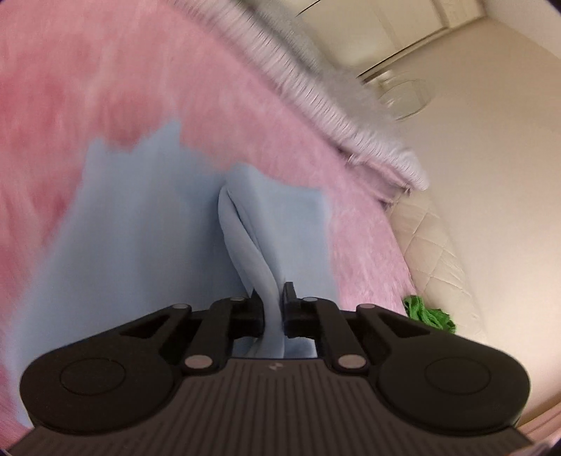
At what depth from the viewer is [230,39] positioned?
0.553 metres

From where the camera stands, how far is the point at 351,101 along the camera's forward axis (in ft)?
3.279

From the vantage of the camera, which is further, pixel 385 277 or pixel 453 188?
pixel 453 188

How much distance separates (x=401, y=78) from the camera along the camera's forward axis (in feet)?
5.855

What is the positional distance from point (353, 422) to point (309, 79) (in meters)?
0.845

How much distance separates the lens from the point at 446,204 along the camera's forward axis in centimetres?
122.0

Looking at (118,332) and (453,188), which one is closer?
(118,332)

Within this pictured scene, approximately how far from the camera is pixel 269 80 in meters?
0.669

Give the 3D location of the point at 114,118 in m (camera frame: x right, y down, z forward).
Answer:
(-0.158, -0.104, 0.203)

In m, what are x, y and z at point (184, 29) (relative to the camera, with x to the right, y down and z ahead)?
(-0.206, -0.438, 0.437)

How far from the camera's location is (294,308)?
10.6 centimetres

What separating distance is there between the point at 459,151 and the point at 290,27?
48.93 inches

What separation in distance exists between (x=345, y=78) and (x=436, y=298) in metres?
1.166

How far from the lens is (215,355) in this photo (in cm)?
6.4

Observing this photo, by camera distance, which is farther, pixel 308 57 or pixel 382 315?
pixel 308 57

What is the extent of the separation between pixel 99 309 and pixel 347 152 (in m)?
0.963

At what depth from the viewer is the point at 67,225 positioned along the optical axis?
12.8 centimetres
